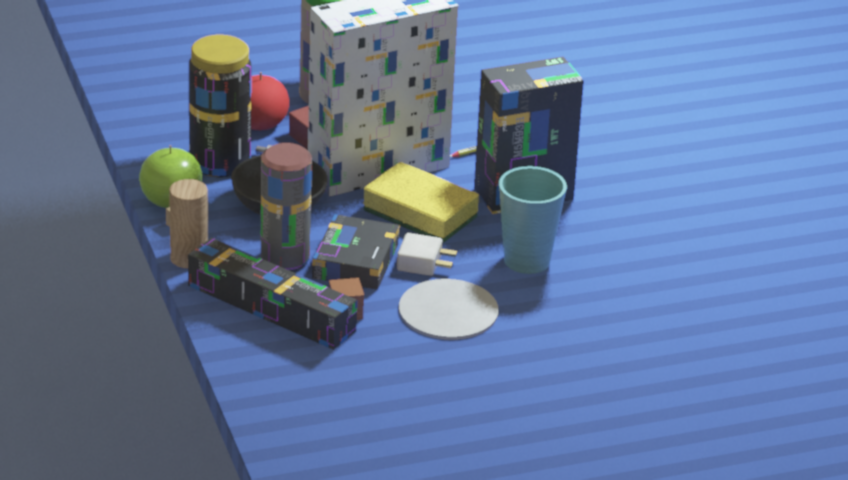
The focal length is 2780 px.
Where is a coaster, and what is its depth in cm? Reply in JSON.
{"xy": [448, 309], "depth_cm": 292.6}
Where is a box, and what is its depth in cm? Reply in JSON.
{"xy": [380, 88], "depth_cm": 305.7}
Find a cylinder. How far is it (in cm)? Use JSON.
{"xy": [187, 219], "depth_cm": 294.1}
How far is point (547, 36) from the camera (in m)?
3.424
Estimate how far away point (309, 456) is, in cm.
271.7
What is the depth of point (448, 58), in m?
3.079
